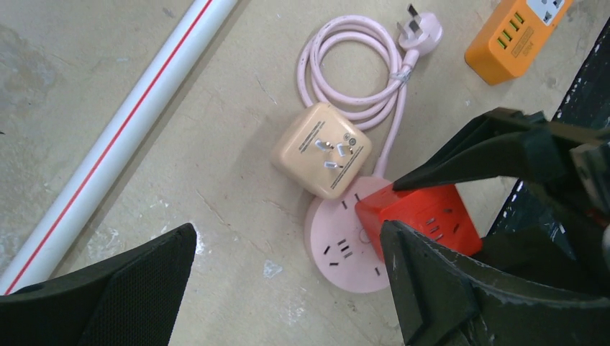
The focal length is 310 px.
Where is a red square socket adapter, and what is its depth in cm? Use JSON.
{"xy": [429, 208], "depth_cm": 20.7}
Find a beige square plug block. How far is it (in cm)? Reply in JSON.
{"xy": [323, 148], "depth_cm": 21.4}
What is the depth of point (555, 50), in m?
0.333
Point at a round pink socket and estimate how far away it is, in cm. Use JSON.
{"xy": [337, 243], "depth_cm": 26.0}
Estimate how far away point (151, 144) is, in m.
0.253
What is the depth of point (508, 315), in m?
0.064
